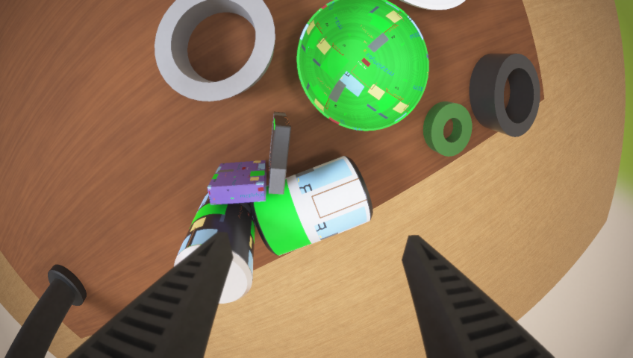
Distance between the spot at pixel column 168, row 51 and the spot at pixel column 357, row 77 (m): 0.191
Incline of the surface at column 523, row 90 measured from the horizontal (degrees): 90
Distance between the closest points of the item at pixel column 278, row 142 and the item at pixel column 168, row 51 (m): 0.035
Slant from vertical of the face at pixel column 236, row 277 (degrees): 90
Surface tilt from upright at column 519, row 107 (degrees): 0
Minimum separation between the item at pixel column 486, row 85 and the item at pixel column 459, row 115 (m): 0.021
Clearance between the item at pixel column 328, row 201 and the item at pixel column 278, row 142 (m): 0.010
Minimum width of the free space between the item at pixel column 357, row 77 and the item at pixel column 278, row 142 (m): 0.025
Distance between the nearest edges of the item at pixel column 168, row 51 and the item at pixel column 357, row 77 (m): 0.020
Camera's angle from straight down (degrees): 24
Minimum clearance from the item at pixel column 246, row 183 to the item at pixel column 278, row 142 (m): 0.004
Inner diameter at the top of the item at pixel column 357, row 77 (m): 0.125
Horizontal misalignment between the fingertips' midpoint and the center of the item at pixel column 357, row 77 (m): 0.108
